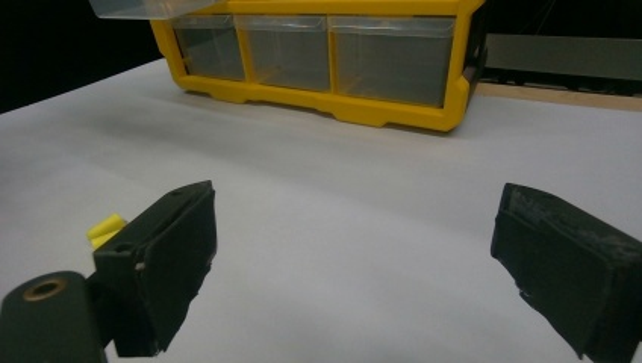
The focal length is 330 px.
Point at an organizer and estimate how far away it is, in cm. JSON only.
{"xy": [376, 62], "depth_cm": 32.2}
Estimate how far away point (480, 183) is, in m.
0.261
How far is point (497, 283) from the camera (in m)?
0.188
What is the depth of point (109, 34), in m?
1.008
